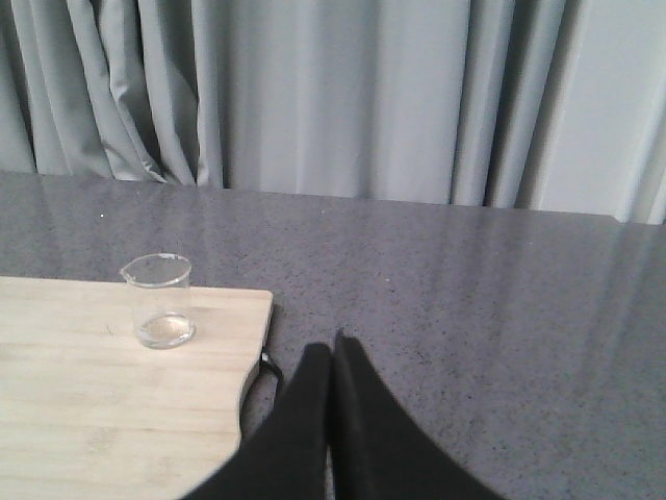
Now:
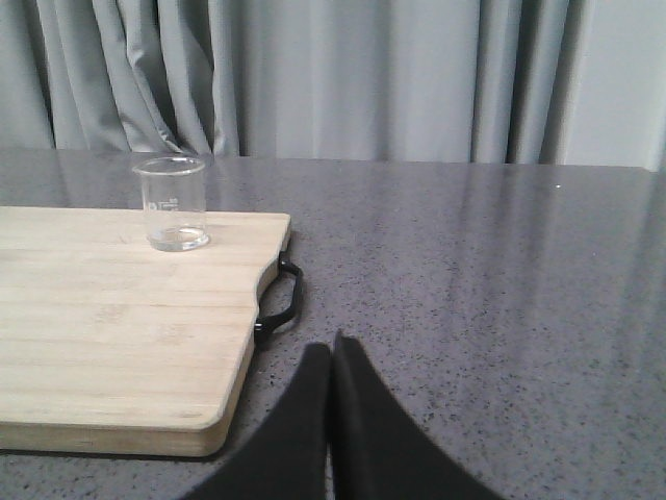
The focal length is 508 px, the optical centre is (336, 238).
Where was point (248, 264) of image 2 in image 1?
[231, 368]
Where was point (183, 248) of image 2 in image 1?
[169, 344]
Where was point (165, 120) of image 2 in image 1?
[149, 151]
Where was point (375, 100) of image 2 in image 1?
[359, 140]
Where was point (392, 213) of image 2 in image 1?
[371, 278]
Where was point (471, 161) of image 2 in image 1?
[451, 202]
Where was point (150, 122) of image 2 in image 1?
[133, 152]
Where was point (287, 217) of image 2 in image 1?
[270, 295]
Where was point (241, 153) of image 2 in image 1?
[225, 185]
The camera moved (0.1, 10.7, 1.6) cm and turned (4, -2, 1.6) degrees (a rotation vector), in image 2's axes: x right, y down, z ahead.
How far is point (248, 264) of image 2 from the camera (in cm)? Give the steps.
Same point in image 1: (231, 368)
Lens distortion: small
Corrected for the turn = (231, 368) rotated by (-4, 2, -1.6) degrees = (252, 408)
Shift in y = 408 - 264 = 144 px
Pixels from centre = 408 - 238 = 170 px
Depth = (focal length * move down - pixels from centre * move ahead) / shift = (508 * 10.7 - 170 * 1.6) / 144 = (5435.6 - 272) / 144 = 5163.6 / 144 = 35.9 cm
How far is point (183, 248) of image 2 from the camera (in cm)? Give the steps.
Same point in image 1: (169, 344)
Lens distortion: small
Corrected for the turn = (169, 344) rotated by (-4, 2, -1.6) degrees = (189, 385)
Shift in y = 385 - 248 = 137 px
Pixels from centre = 385 - 238 = 147 px
Depth = (focal length * move down - pixels from centre * move ahead) / shift = (508 * 10.7 - 147 * 1.6) / 137 = (5435.6 - 235.2) / 137 = 5200.4 / 137 = 38.0 cm
